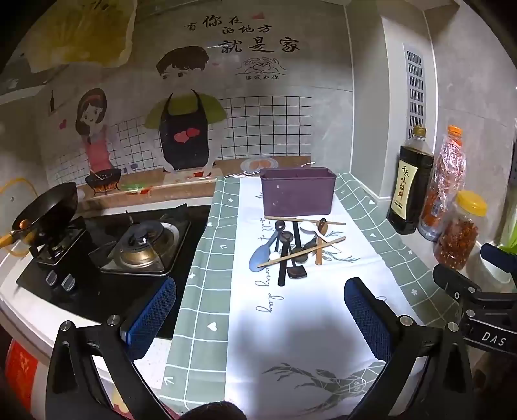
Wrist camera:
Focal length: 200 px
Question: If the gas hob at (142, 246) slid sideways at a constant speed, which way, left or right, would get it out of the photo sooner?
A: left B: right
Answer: A

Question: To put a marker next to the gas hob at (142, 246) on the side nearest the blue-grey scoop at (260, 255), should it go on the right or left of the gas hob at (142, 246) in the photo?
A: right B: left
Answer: A

